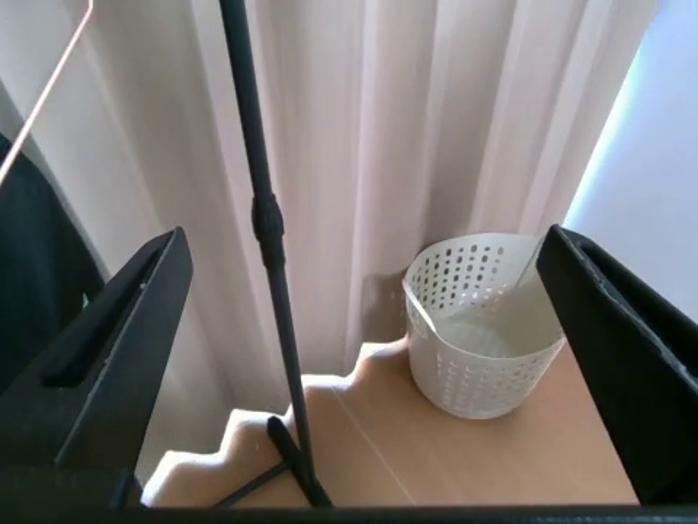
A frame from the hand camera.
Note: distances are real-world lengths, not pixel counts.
1. Checking: how far is the spot at pixel (588,89) from the spot at pixel (181,453)?
128.1 centimetres
2. Checking: how far is the spot at pixel (516,449) from the spot at pixel (666,210)?
70.0 centimetres
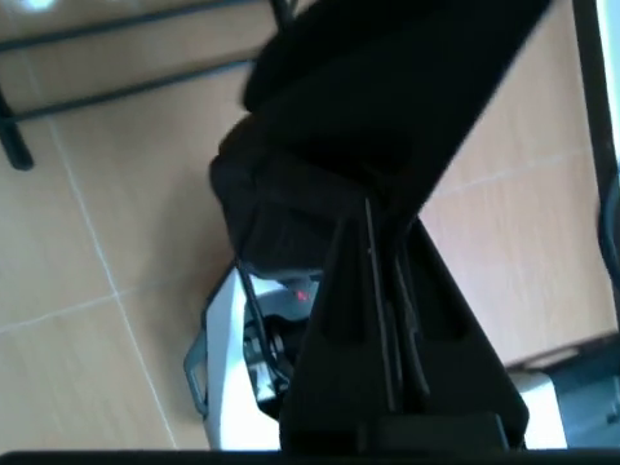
3. Checking: how far is the spot at pixel (452,230) from the spot at pixel (539,123)?
50.0 centimetres
4. Checking: how far is the spot at pixel (103,202) from the spot at pixel (193,123)?
31.7 centimetres
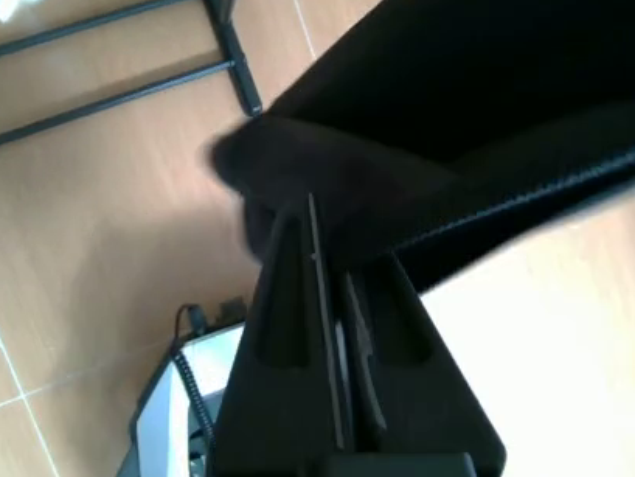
5. Checking: how far is the spot at pixel (8,41) from the spot at pixel (598,389)?
164.0 centimetres
6. Checking: how far is the spot at pixel (615,306) from the spot at pixel (187,139)?
119.6 centimetres
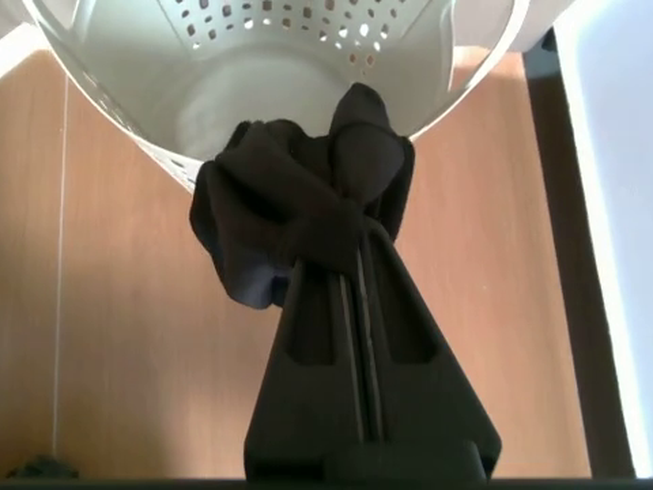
7. Checking: how far is the spot at pixel (484,294) from the spot at pixel (434,60)?
39.6 centimetres
8. Checking: how far is the spot at pixel (226,460) from the spot at pixel (559,372)?
54.8 centimetres
